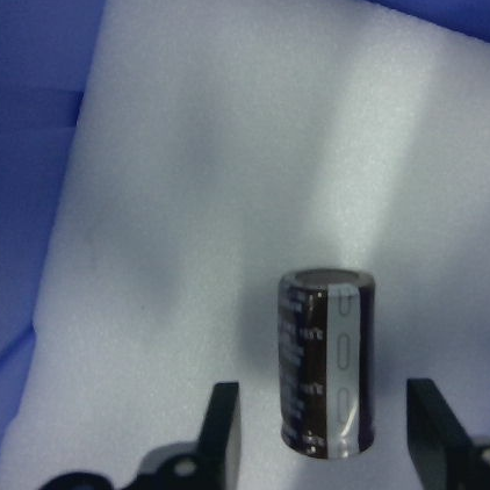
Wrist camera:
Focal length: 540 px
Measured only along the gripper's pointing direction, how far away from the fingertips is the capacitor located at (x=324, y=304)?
~0.8in
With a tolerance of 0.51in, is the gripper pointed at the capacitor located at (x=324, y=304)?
No
